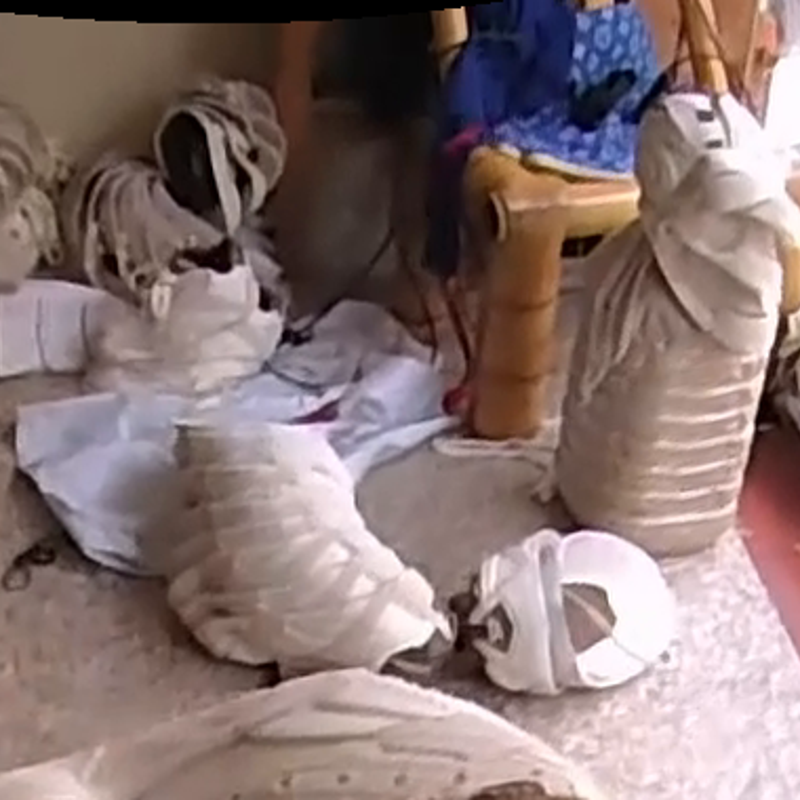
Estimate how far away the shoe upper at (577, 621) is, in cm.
137.0
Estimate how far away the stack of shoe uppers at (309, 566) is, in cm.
135.8
